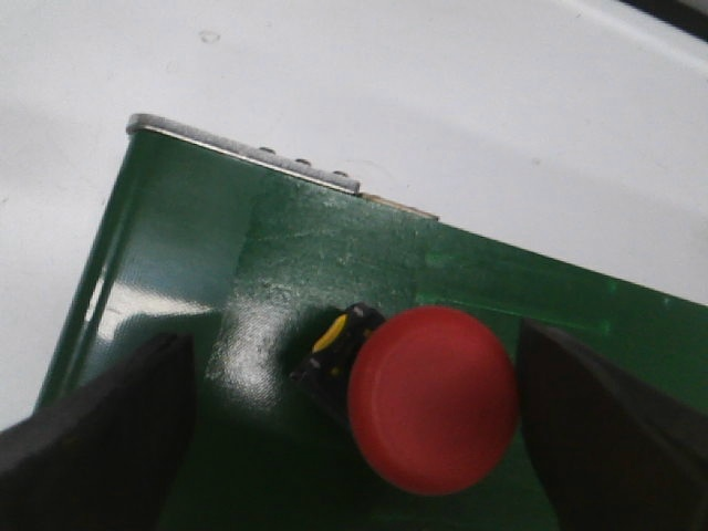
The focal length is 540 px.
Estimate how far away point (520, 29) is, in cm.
31.1
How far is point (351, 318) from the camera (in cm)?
18.3
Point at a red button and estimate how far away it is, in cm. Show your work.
Pixel: (434, 403)
Edges: (433, 306), (433, 493)
Apparent size = 493 − 306 = 187 px
True size ≈ 3.9 cm
Distance from the camera = focal length × true size / apparent size = 540 × 3.9 / 187 = 11.3 cm
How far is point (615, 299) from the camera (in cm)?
21.4
